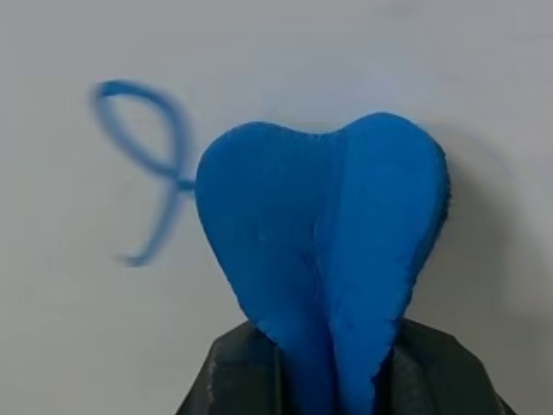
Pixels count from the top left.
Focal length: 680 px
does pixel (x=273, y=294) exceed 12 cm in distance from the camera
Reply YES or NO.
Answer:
NO
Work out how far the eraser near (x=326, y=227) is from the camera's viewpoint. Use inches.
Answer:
Somewhere near 3.5 in.
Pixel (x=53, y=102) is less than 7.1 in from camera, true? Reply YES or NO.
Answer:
YES
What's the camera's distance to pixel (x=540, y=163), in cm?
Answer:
It's roughly 10.0 cm from the lens.
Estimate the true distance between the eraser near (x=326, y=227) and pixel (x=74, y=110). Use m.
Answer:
I'd say 0.044 m.
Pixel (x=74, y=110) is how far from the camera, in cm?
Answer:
I'd estimate 10.5 cm.
